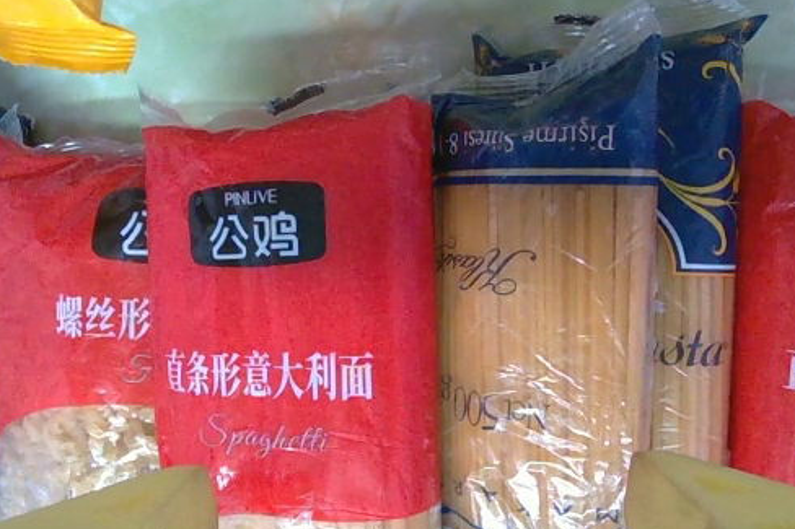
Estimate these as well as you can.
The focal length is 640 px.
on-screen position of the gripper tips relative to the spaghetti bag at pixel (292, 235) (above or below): below
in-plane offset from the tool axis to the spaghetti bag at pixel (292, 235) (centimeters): left by 3.0, up by 0.7
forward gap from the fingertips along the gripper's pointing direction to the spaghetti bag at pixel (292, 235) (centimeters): 7.6
